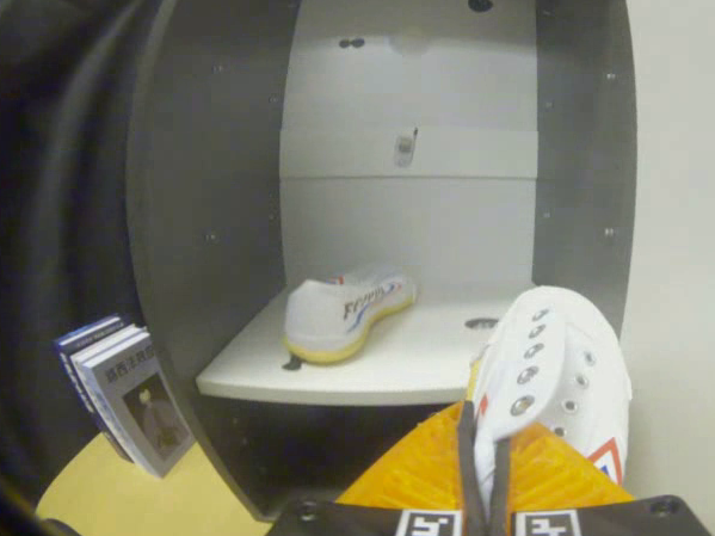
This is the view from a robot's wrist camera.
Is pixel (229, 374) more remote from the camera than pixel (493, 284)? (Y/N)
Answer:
N.
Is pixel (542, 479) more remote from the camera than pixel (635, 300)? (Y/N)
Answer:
N.
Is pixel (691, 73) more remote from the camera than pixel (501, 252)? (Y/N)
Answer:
N.
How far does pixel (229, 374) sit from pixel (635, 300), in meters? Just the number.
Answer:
0.301
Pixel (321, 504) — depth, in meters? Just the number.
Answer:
0.079
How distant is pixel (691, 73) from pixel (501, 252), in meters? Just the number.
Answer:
0.364
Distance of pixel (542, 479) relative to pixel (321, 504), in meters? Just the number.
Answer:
0.060
